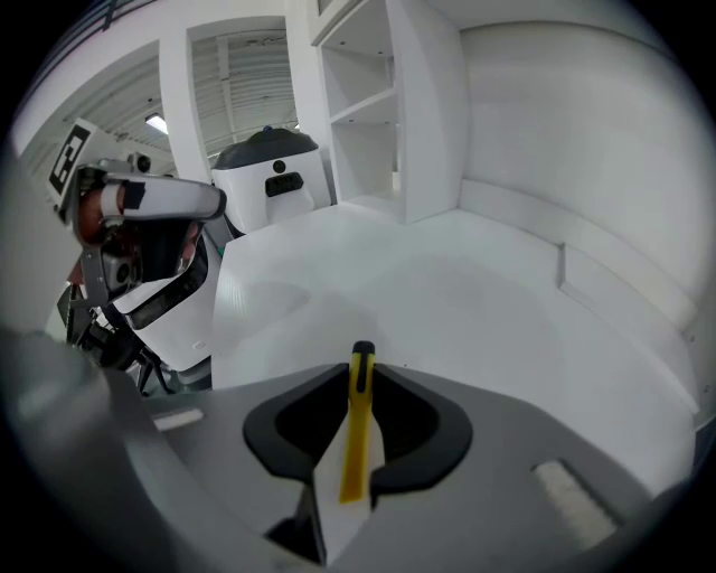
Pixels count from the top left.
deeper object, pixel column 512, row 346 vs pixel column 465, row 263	pixel column 465, row 263
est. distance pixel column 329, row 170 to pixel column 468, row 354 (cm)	108
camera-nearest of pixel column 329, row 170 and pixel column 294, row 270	pixel column 294, row 270
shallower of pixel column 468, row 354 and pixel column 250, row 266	pixel column 468, row 354
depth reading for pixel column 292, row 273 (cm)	24
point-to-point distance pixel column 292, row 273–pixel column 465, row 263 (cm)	25
